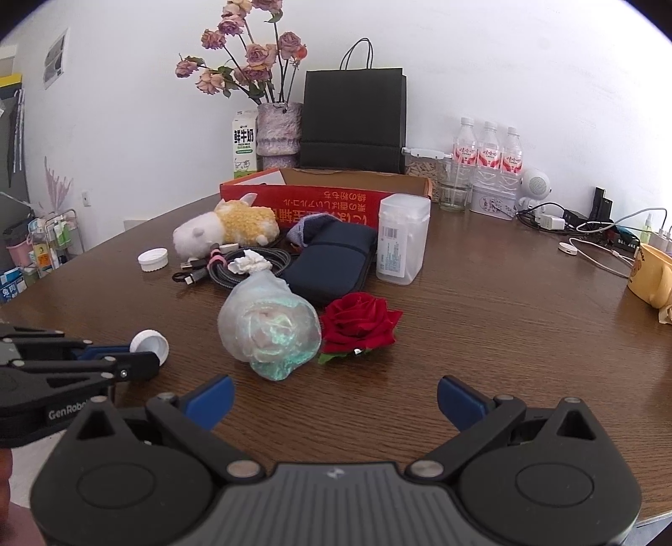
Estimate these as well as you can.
1. From the camera, how far is the surface at (321,326) (cm)?
From where the picture was taken, the surface at (321,326) is about 21.6 cm away.
2. From the camera, how far is the surface at (555,342) (cm)?
From where the picture was taken, the surface at (555,342) is about 23.5 cm away.
3. From the camera, how far is the surface at (257,88) (cm)?
From where the picture was taken, the surface at (257,88) is about 67.2 cm away.
